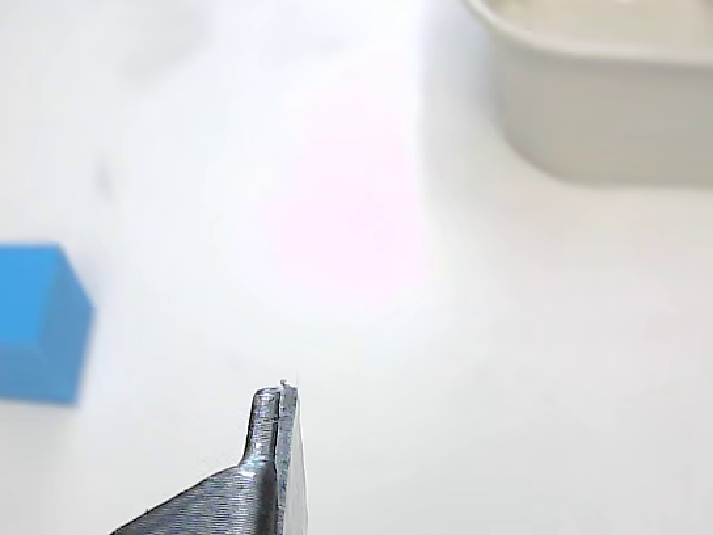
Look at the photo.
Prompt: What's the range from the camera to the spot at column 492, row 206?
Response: 40.4 centimetres.

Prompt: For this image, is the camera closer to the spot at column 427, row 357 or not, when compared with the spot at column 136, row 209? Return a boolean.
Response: True

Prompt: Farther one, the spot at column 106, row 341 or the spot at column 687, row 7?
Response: The spot at column 687, row 7.

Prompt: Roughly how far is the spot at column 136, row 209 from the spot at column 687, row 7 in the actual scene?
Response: 33.3 centimetres.

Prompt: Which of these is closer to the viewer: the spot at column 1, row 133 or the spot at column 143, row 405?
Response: The spot at column 143, row 405.

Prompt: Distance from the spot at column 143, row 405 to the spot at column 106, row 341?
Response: 3.7 centimetres.

